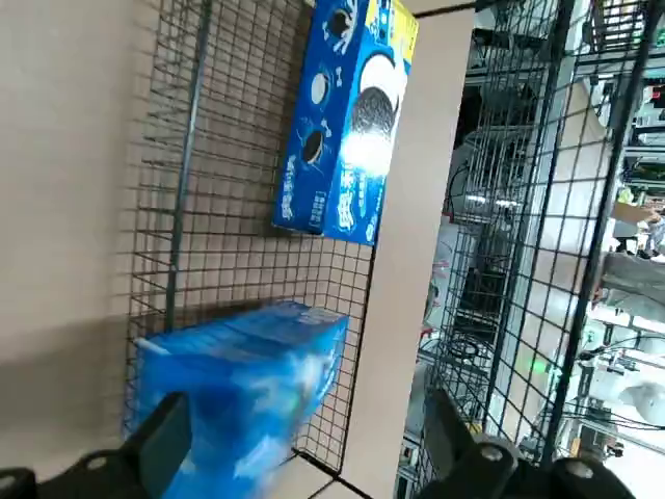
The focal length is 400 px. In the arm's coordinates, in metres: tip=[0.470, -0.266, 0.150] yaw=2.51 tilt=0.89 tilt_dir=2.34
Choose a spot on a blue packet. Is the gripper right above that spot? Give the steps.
Blue packet: at (238, 374)
Going straight down, the gripper lands at: (245, 359)
Error right in the image ≈ -0.009 m
Error up in the image ≈ -0.001 m
Image right, in the arm's axes = (cos(yaw), sin(yaw)) = (cos(2.51), sin(2.51)) = (-0.807, 0.590)
Image up, in the arm's axes = (-sin(yaw), cos(yaw)) = (-0.590, -0.807)
Move = error right · image right + error up · image up = -0.009 · (-0.807, 0.590) + (-0.001) · (-0.590, -0.807) = (0.008, -0.005) m
New position = tip + move = (0.470, -0.266) + (0.008, -0.005) = (0.478, -0.271) m
Length of the move = √(0.008² + (-0.005)²) = 0.009 m
Lined up (within 0.02 m)? 0.009 < 0.02, so yes
